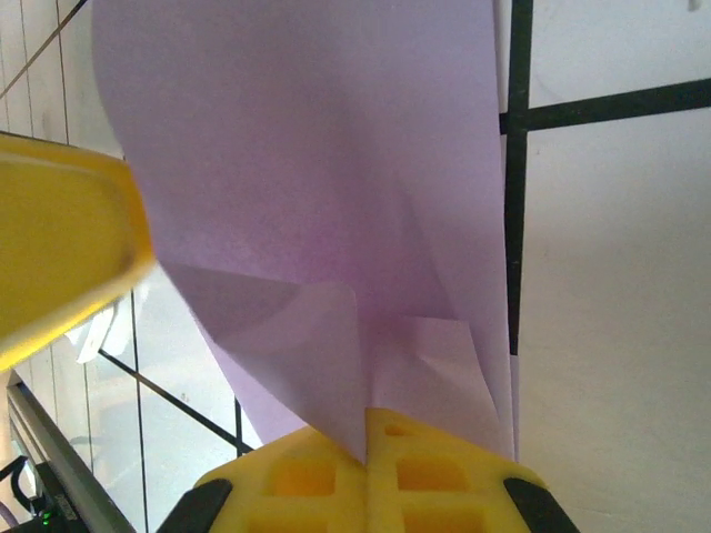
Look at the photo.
**Question:** Report the depth value at the paper @ <309, 141>. Answer in millimetres.
**Answer:** ~109 mm

**Question:** Is the paper @ <309, 141> right of the gripper or left of it?
**Answer:** Left

**Question:** To aim at the paper @ <309, 141>, must I shift up or down in what my camera sees?
**Answer:** Up

